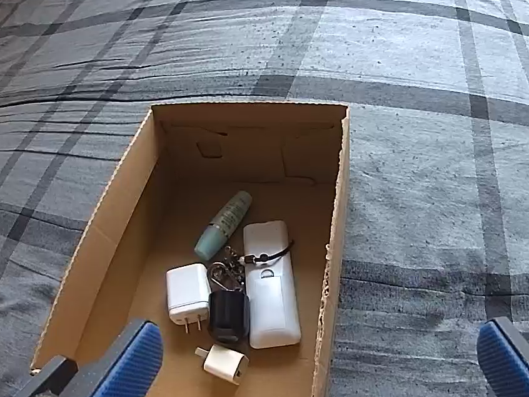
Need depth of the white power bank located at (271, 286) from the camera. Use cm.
35.4 cm
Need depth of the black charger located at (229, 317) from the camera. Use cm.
31.9 cm
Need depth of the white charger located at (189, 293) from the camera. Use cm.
34.4 cm
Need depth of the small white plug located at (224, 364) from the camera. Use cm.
30.4 cm
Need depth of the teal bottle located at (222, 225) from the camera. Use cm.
39.4 cm
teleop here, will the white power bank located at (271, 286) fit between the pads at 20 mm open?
No
